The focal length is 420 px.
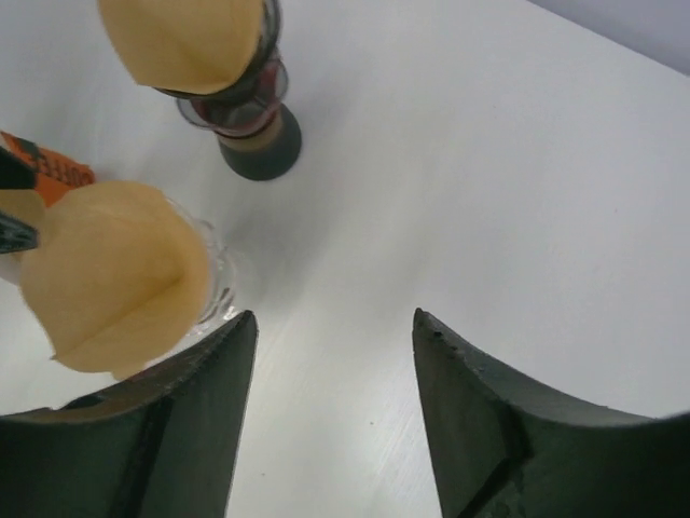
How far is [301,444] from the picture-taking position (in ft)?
1.467

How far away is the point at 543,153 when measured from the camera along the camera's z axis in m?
0.472

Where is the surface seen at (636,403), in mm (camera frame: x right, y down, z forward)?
(314, 151, 449)

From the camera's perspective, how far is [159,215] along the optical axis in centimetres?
25.0

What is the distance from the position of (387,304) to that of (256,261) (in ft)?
0.495

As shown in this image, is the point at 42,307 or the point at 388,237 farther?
the point at 388,237

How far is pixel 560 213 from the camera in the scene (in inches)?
18.35

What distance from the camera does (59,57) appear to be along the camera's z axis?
1.584 feet

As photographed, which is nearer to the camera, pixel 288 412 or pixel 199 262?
pixel 199 262

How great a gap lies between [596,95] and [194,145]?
0.461 meters

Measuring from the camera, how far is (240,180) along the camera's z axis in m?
0.470

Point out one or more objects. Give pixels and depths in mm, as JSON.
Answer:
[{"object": "orange label", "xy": [43, 162], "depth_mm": 384}]

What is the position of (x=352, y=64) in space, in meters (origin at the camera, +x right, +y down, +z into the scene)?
(0.008, -0.227, 0.481)

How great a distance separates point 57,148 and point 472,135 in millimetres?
470

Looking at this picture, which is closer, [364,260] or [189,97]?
[189,97]

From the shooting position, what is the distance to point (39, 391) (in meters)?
0.452

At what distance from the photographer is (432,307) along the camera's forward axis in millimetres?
459

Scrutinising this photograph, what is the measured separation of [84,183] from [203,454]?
452 mm
